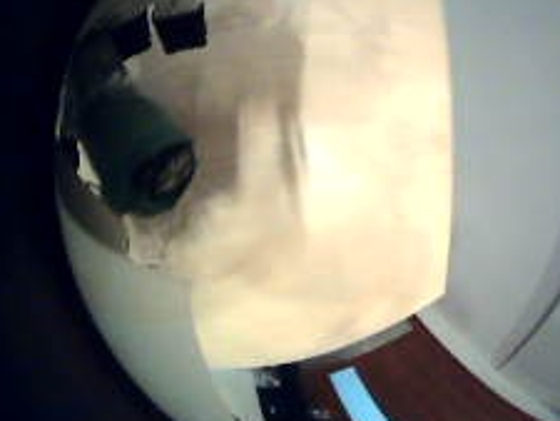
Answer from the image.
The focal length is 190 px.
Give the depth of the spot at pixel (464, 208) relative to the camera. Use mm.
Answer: 489 mm.
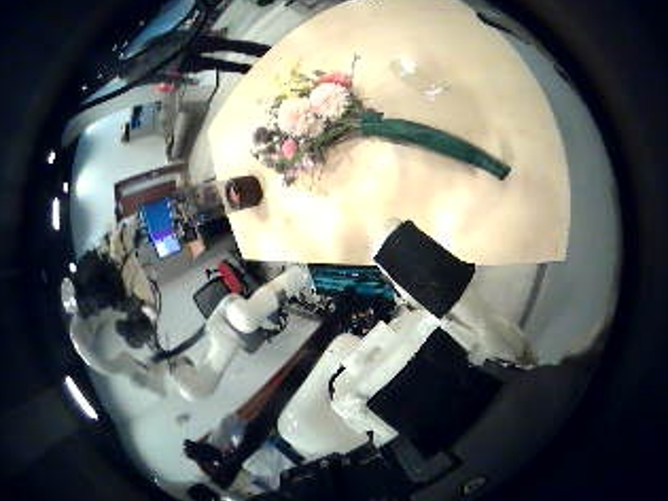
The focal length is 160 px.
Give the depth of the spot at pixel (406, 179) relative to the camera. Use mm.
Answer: 280 mm.
